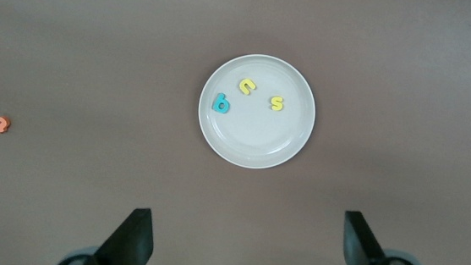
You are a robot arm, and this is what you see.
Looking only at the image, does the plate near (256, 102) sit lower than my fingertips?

no

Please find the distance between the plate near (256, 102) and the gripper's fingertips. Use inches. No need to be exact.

16 inches

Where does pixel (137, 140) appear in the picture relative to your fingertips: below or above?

above

